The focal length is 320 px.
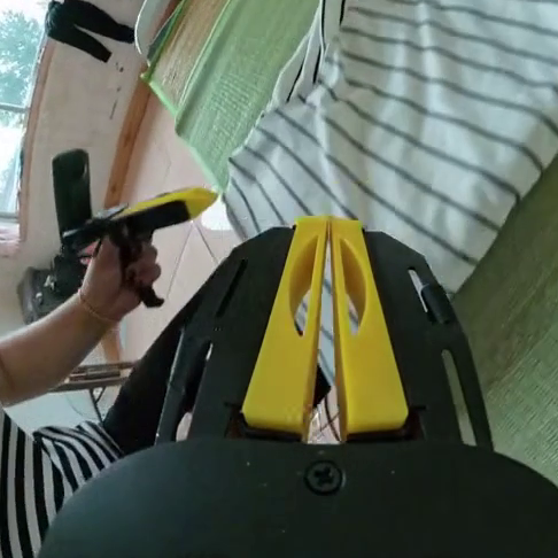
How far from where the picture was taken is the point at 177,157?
1.967 m

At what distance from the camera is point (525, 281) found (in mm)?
145

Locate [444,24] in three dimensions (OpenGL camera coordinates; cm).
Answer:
(11.5, 18.1, -16.4)

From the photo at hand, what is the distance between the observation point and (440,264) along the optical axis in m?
0.176

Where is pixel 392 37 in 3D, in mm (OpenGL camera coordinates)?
(85, 189, -197)

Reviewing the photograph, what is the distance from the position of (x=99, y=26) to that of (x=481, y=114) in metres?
2.842

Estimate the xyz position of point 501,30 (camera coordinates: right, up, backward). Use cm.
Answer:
(14.1, 15.9, -13.5)

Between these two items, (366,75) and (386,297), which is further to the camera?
(366,75)

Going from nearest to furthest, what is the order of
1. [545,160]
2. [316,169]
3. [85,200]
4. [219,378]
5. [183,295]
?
[219,378], [545,160], [316,169], [85,200], [183,295]

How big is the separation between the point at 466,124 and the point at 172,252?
1941mm

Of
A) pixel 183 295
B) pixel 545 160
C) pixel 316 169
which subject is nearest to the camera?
pixel 545 160

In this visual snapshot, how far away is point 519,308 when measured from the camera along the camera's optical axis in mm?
148

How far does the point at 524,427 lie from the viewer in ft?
0.473

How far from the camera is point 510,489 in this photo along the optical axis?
0.042 metres

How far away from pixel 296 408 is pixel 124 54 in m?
2.944

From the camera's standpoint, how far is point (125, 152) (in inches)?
102.88

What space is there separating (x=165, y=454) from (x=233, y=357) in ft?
0.091

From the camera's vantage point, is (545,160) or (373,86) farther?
(373,86)

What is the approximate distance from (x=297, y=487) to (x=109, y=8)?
9.741 ft

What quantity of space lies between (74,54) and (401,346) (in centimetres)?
297.3

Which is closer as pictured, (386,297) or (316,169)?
(386,297)

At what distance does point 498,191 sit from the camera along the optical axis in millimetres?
151

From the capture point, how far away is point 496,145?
0.491 ft
